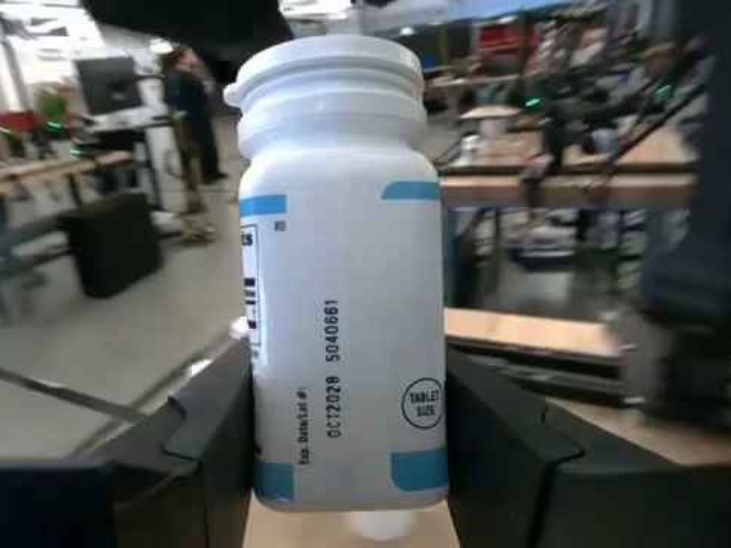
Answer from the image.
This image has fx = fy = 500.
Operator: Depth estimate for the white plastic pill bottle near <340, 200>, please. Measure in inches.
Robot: Its depth is about 3.2 in.
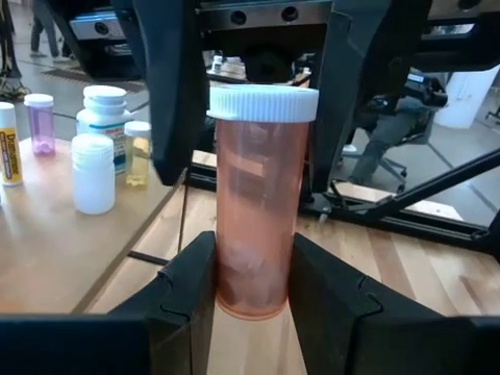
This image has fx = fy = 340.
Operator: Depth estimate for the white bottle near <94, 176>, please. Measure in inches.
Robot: Its depth is about 10.6 in.
